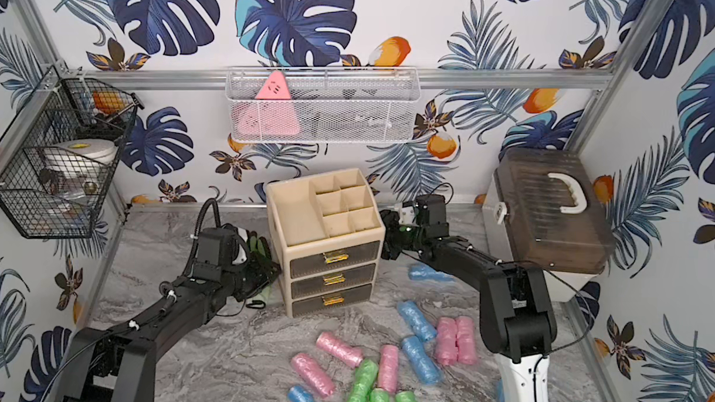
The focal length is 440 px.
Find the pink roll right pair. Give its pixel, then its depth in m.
(446, 348), 0.935 m
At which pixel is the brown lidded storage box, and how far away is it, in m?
(551, 203), 1.026 m
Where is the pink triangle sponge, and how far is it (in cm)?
(274, 105), 93.5 cm
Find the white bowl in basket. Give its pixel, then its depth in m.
(104, 152), 0.840 m
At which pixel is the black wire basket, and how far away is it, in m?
(51, 173), 0.817 m
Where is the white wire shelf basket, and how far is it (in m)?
(267, 105), 0.933 m
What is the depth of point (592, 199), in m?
0.964
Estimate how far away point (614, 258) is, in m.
0.965
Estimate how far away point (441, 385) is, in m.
0.919
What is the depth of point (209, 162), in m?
1.179
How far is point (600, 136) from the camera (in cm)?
102.7
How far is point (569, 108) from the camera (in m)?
1.035
